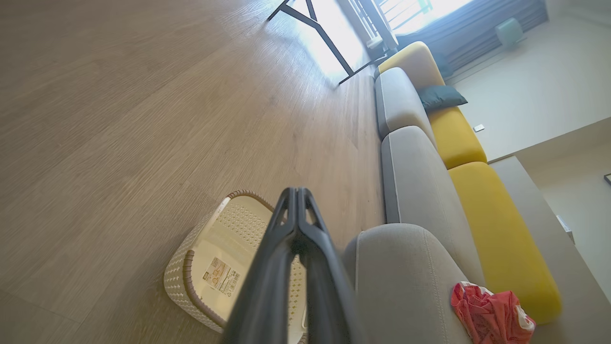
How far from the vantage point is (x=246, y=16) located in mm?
1074

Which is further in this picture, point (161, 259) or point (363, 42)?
point (363, 42)

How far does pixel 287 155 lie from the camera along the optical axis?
89.3 cm

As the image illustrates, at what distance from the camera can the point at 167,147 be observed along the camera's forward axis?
21.77 inches

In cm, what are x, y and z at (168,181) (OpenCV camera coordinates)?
(-30.3, 3.8, 52.2)

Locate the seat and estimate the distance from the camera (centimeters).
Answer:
[405,272], 63.3 centimeters

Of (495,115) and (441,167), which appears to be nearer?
(441,167)

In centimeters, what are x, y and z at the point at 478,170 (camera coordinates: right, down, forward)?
(130.8, 5.0, 172.0)

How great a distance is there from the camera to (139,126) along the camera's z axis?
52.5 cm

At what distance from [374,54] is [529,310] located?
2962 mm

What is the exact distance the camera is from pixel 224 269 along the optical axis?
0.522 metres

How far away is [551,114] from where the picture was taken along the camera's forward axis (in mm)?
1917

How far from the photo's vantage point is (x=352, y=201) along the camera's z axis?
3.718 ft

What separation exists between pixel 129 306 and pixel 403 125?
1.879m

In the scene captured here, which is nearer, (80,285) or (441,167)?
(80,285)

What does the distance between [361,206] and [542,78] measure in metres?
2.542

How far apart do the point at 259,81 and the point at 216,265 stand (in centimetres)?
71.6

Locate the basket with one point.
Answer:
[205, 267]

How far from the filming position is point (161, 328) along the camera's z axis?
403 mm
